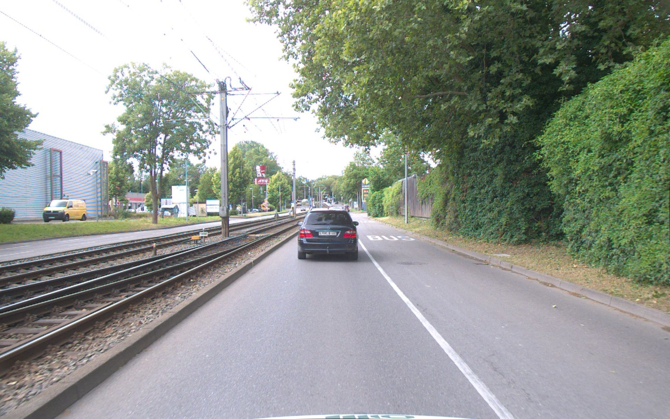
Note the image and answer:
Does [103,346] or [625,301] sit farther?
[625,301]

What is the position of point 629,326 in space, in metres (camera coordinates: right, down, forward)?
(3.85, 1.53, 7.51)

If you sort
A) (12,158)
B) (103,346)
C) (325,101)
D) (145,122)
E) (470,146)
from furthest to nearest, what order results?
(145,122) > (12,158) > (470,146) > (325,101) > (103,346)

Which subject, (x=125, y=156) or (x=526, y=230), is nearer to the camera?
(x=526, y=230)

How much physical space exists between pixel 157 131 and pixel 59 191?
71.6 feet

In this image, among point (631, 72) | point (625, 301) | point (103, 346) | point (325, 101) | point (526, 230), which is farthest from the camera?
point (325, 101)

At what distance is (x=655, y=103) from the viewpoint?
9657 mm

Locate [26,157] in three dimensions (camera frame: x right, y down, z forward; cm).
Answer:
(-2041, -303, 3665)

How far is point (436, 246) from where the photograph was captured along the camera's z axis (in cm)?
2274

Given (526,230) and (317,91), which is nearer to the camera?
(526,230)

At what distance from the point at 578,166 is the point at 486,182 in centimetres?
806

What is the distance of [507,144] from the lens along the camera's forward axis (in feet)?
62.6

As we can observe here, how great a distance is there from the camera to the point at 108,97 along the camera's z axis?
50.8 m

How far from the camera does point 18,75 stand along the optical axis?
37.4 metres

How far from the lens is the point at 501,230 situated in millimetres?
19203

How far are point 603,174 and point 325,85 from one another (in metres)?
12.1

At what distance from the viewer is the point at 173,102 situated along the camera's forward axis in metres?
51.3

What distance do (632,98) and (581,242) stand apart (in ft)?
13.2

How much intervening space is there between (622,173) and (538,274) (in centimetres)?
273

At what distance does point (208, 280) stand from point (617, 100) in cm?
860

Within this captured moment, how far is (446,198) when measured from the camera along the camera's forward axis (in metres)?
29.0

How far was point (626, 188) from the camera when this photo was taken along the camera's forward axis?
1045cm

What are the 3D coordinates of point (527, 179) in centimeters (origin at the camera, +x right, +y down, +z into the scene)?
(612, -82, 1849)
